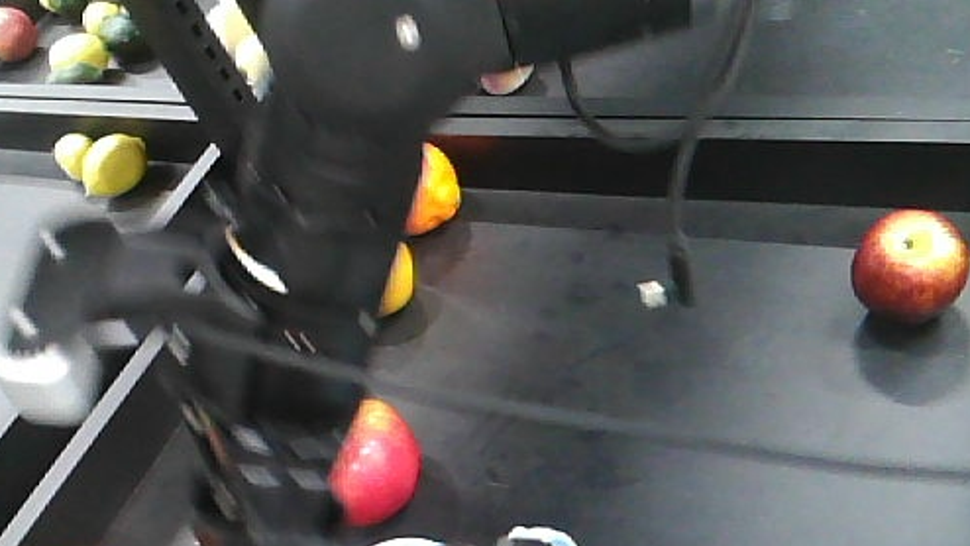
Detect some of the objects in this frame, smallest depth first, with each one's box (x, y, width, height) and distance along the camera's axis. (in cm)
1. red apple: [850, 210, 120, 114]; 64.9 cm
2. green fruit: [47, 63, 57, 21]; 134.2 cm
3. yellow fruit: [47, 33, 63, 38]; 135.9 cm
4. green fruit: [98, 14, 49, 45]; 138.2 cm
5. yellow fruit: [82, 2, 40, 33]; 140.8 cm

